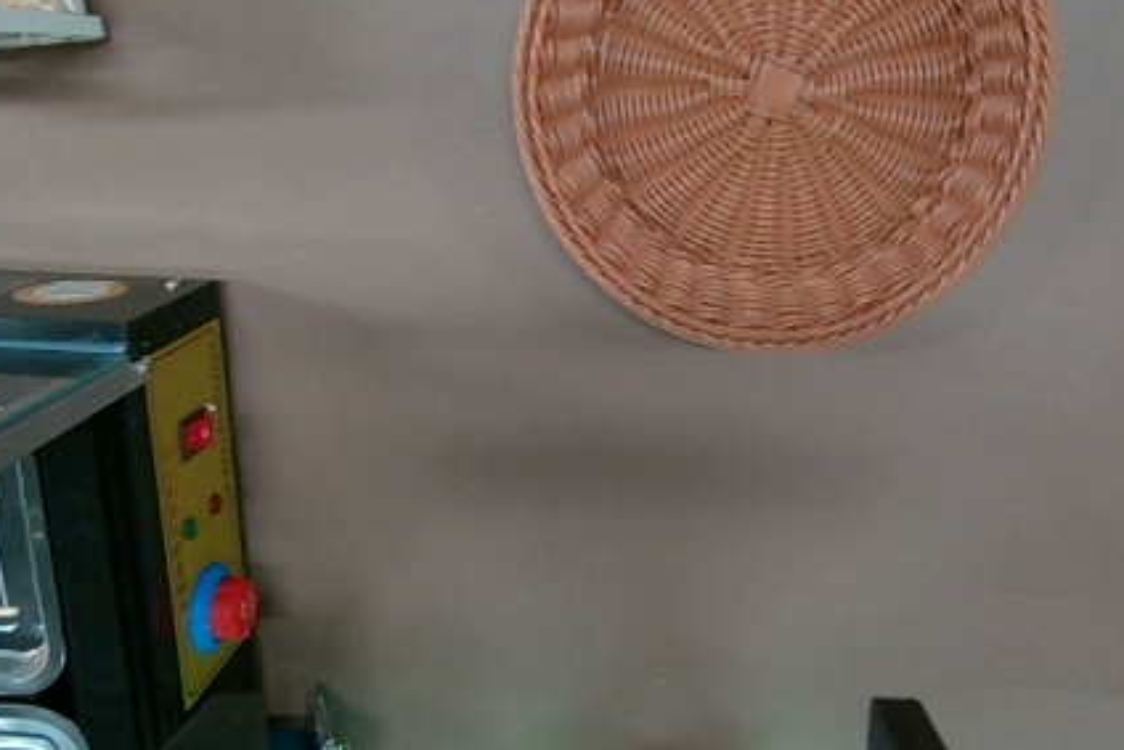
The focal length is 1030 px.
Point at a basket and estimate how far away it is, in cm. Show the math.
Pixel: (788, 51)
Edge pixels: (515, 71), (1053, 71)
Apparent size = 1053 - 515 = 538 px
True size ≈ 29.0 cm
Distance = focal length · true size / apparent size = 1030 · 29.0 / 538 = 55.5 cm
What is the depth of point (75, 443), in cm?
55.5
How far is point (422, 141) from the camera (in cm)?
63.2
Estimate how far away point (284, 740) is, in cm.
70.6
